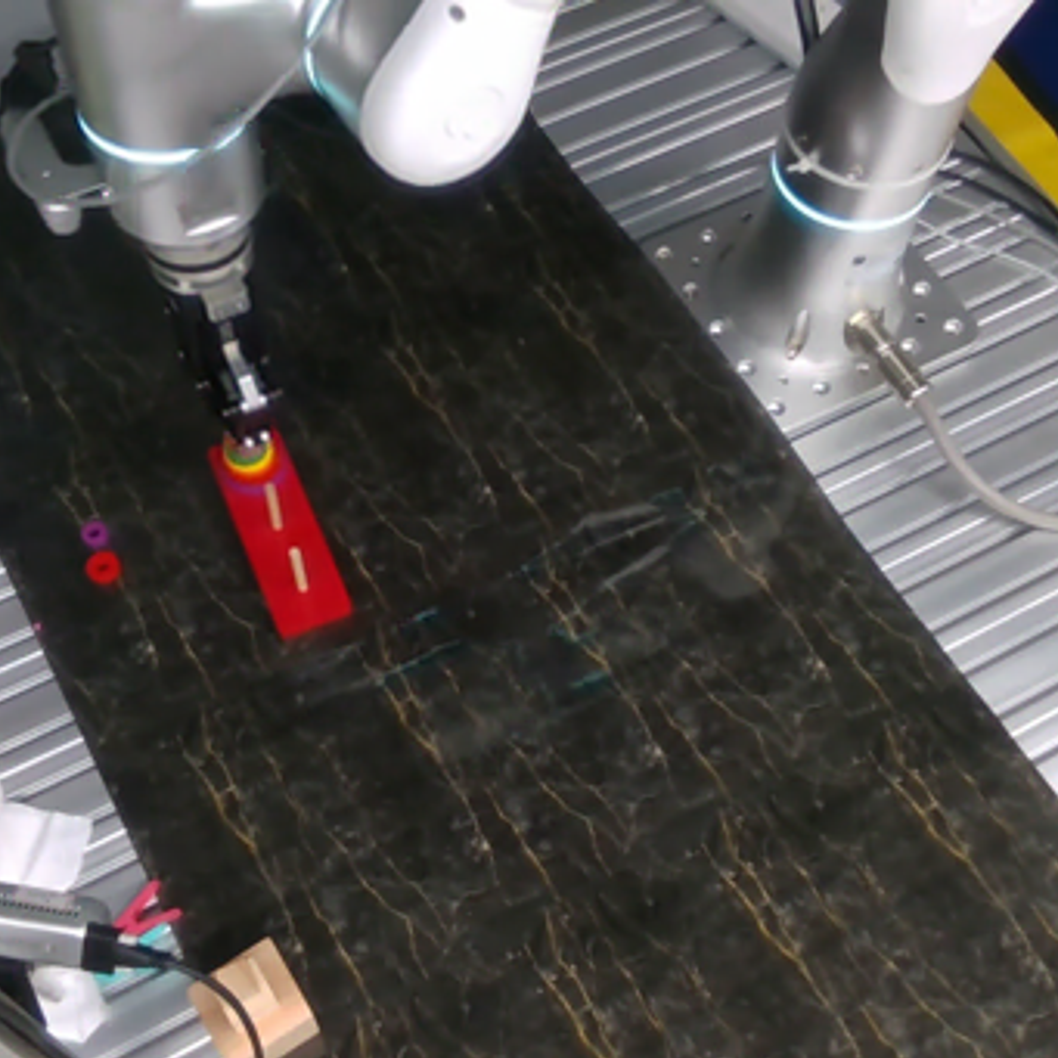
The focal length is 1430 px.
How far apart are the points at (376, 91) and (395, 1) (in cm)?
4.4
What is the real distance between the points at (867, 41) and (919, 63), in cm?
3.8
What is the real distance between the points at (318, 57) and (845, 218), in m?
0.480
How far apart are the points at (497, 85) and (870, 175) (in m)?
0.405
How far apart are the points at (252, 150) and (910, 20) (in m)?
0.415
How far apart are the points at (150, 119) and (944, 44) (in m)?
0.503
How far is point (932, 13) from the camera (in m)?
0.883
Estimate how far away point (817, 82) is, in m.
1.003
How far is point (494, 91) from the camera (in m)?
0.731
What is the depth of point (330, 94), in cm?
75.3
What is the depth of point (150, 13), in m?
0.717
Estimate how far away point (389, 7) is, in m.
0.711
